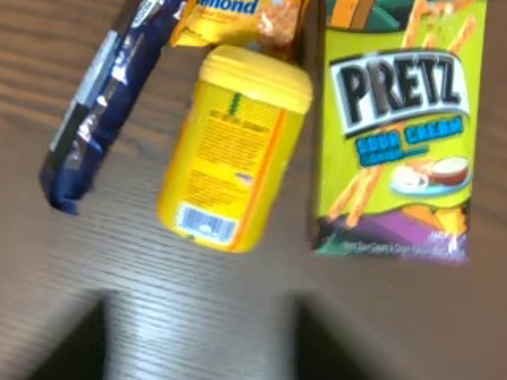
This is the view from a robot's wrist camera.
If the image were flipped top-to-bottom, would the blue wrapper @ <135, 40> lie to the left or right of the packet @ <406, 7>?
left
With the camera looking straight north, which compass direction, west or east, leads from the packet @ <406, 7> toward the blue wrapper?
west
